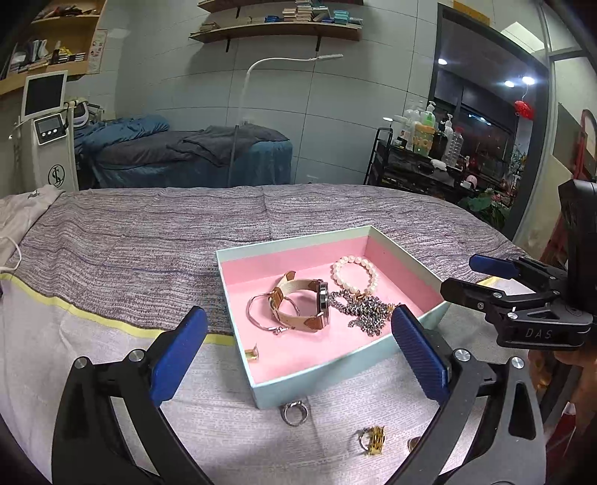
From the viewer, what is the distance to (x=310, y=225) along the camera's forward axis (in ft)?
1.24

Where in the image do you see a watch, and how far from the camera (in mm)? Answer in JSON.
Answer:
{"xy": [304, 304], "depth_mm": 233}

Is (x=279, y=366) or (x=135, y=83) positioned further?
(x=135, y=83)

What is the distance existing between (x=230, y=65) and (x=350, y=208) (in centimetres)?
157.4

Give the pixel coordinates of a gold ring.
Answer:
(373, 440)

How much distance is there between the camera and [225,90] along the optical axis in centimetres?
135.4

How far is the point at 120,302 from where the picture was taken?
182 millimetres

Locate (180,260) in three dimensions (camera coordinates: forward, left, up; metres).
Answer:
(0.260, 0.147, -0.025)

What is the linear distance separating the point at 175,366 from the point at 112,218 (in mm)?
386

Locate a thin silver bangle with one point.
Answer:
(261,316)

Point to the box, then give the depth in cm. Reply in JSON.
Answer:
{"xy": [283, 387], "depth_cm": 12.0}

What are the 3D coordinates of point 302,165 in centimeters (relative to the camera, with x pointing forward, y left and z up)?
(147.3, -3.1, 50.6)

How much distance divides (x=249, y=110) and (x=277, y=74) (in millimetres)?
325

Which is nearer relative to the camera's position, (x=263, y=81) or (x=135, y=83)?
(x=263, y=81)

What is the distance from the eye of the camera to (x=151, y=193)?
17.00 inches

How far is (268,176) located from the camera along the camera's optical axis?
100.8 centimetres

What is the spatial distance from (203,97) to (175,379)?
1904 millimetres

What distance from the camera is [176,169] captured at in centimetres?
87.8

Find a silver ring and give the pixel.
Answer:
(294,412)

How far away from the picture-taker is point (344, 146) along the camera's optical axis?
4.398ft

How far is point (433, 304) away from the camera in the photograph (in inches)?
8.11

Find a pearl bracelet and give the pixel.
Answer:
(356,274)
